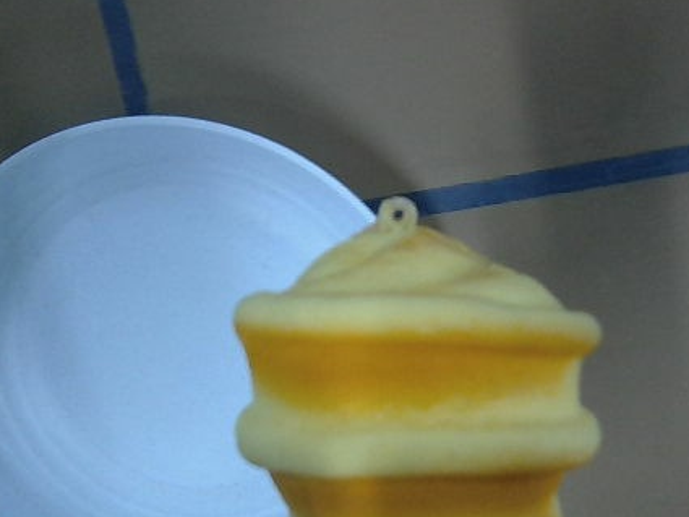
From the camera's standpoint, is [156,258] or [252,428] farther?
[156,258]

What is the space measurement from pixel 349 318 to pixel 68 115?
0.218 metres

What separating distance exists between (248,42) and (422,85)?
6.5 cm

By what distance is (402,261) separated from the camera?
0.119 m

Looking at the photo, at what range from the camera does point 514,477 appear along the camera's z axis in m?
0.112

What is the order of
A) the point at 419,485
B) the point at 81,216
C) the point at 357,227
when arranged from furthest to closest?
1. the point at 81,216
2. the point at 357,227
3. the point at 419,485

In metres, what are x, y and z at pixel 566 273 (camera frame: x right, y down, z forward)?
(0.086, 0.006, 0.289)

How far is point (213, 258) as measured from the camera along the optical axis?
29.4cm

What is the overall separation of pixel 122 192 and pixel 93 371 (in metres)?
0.079

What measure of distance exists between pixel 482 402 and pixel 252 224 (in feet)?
0.617

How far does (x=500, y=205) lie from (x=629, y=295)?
62mm

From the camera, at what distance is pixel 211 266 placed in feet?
0.969

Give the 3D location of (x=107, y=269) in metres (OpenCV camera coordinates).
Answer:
(-0.093, 0.005, 0.298)

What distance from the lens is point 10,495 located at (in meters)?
0.302

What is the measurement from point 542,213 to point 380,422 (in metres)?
0.195

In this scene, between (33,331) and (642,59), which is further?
(33,331)

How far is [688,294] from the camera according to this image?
0.946 ft

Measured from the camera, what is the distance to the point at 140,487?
1.037ft

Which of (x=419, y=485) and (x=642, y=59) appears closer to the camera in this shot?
(x=419, y=485)

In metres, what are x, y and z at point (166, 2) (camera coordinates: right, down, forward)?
(-0.064, -0.092, 0.276)

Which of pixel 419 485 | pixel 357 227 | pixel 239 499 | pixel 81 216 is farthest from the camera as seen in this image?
pixel 239 499

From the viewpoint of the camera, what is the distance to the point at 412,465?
10.6 cm

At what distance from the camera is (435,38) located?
273 mm
